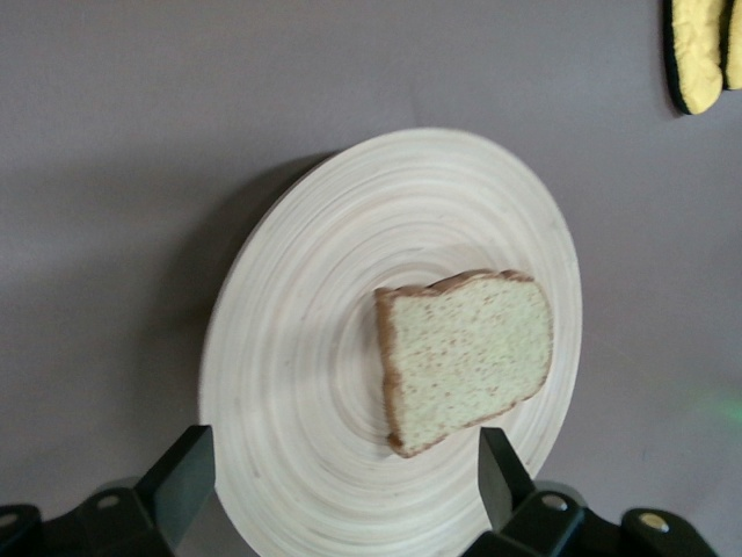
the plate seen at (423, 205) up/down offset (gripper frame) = 10 centimetres up
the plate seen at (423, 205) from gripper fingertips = 18 centimetres
